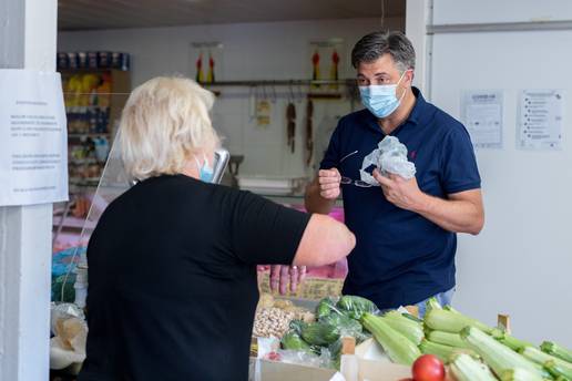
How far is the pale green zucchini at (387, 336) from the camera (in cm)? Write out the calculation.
Edge pixels: (362, 316), (414, 362)
True size: about 19.4 cm
Size in pixels = sqrt((414 - 362)^2 + (362 - 316)^2) = 69 px
Focal length: about 730 px
Distance = focal length * true size / size in pixels = 730 * 19.4 / 69 = 205.2 cm
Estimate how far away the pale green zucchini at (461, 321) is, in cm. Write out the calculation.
Edge pixels: (424, 318), (491, 328)
True size: about 19.2 cm
Size in pixels = sqrt((491 - 424)^2 + (328 - 318)^2) = 68 px
Distance = focal length * true size / size in pixels = 730 * 19.2 / 68 = 206.1 cm
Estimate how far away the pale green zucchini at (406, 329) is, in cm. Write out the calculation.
Edge pixels: (386, 312), (423, 338)
True size: about 13.1 cm
Size in pixels = sqrt((423 - 386)^2 + (338 - 312)^2) = 45 px
Distance = focal length * true size / size in pixels = 730 * 13.1 / 45 = 212.5 cm
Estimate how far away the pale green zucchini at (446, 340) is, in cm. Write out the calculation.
Edge pixels: (425, 334), (465, 342)
True size: about 11.2 cm
Size in pixels = sqrt((465 - 425)^2 + (342 - 334)^2) = 41 px
Distance = focal length * true size / size in pixels = 730 * 11.2 / 41 = 199.4 cm
